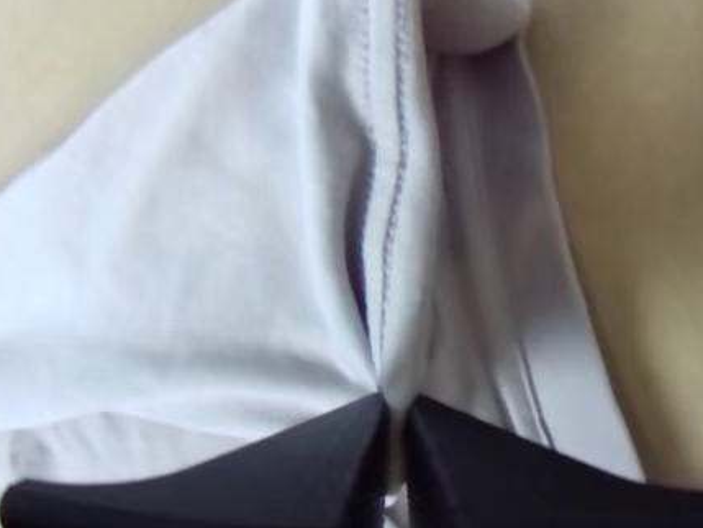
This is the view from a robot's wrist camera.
The surface at (269, 294): more than 30 centimetres from the lens or not?

No.

The t-shirt at (174, 233): more than 6 centimetres from the lens or not?

Yes.

The surface at (197, 269): more than 30 centimetres from the lens or not?

No.

The surface at (459, 23): more than 20 centimetres from the lens or not?

No.

